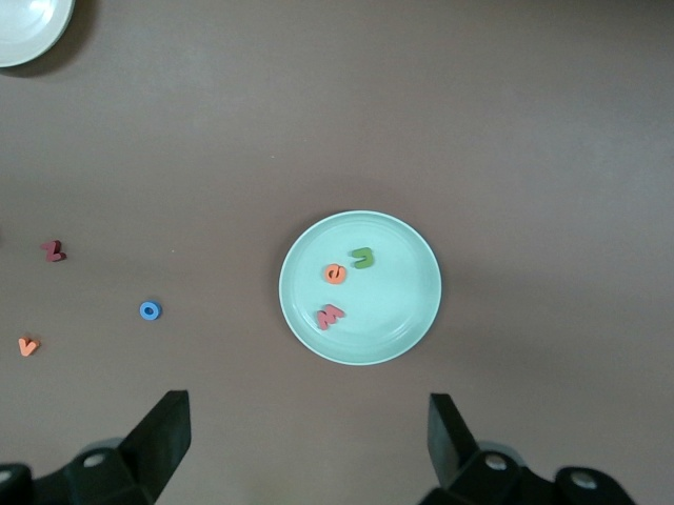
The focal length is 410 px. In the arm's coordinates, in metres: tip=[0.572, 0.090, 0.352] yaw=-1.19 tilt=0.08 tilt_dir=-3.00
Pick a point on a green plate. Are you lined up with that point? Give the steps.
Green plate: pixel (395, 316)
Where the gripper would land: (333, 246)
Error right in the image ≈ 0.079 m
Error up in the image ≈ -0.094 m
Image right, in the arm's axes = (cos(yaw), sin(yaw)) = (cos(-1.19), sin(-1.19)) = (0.372, -0.928)
Image up, in the arm's axes = (-sin(yaw), cos(yaw)) = (0.928, 0.372)
Move = error right * image right + error up * image up = 0.079 * (0.372, -0.928) + (-0.094) * (0.928, 0.372) = (-0.058, -0.108) m
New position = tip + move = (0.572, 0.090) + (-0.058, -0.108) = (0.514, -0.018) m
Distance to move = sqrt((-0.058)^2 + (-0.108)^2) = 0.123 m
Lined up (within 0.02 m)? 0.123 >= 0.02, so no
